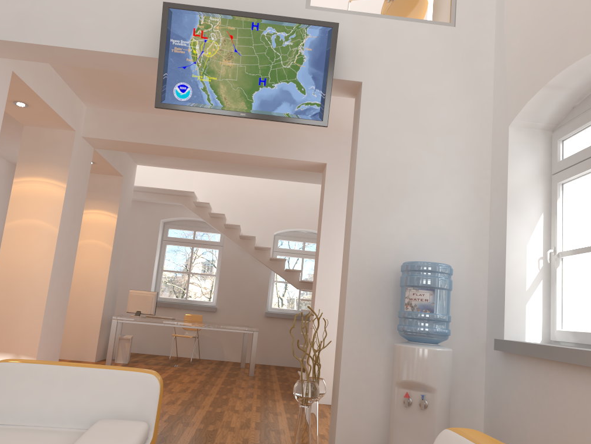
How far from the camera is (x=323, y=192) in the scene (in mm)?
6819

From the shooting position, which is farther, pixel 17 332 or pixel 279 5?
pixel 17 332

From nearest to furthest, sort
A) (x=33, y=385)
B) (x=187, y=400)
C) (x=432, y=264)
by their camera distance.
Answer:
(x=33, y=385), (x=432, y=264), (x=187, y=400)

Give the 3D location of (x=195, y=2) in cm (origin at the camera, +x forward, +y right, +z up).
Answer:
(436, -84, 185)

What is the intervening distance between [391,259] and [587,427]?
177 centimetres

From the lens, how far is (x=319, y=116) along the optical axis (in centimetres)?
418

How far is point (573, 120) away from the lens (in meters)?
3.76

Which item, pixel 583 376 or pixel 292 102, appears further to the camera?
pixel 292 102

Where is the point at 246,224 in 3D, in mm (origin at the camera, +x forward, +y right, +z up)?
(10538, -1004, -42)

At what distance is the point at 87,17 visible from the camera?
169 inches

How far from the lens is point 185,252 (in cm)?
1245

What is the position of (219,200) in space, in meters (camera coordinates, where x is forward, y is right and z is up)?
(10.58, -1.54, 0.45)

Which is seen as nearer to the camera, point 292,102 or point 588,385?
point 588,385

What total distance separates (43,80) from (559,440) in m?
5.52

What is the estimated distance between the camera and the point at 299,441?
151 inches

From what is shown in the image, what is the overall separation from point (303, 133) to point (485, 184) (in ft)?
10.00

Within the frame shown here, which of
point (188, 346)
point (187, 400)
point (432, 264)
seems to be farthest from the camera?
point (188, 346)

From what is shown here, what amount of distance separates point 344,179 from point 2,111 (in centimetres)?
389

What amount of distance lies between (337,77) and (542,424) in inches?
116

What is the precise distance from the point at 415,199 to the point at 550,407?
179 cm

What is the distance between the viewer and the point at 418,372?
3.53m

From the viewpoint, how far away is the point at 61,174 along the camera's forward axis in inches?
248

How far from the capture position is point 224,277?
10330mm
